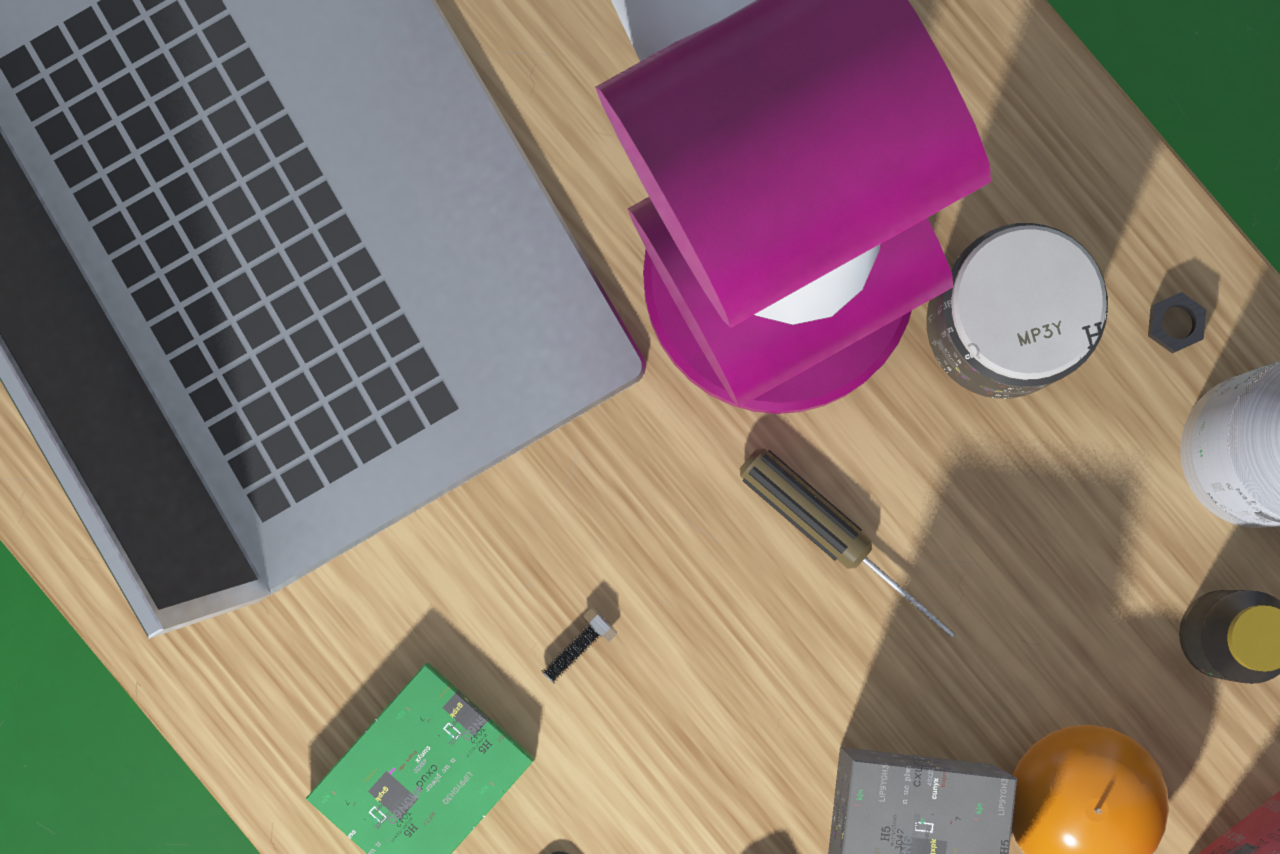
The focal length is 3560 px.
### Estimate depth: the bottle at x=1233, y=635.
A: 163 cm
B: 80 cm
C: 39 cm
A

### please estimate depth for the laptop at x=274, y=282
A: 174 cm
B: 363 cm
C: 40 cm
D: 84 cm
A

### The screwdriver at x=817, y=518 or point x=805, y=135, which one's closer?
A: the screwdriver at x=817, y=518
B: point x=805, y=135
B

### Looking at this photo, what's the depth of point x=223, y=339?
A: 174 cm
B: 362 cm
A

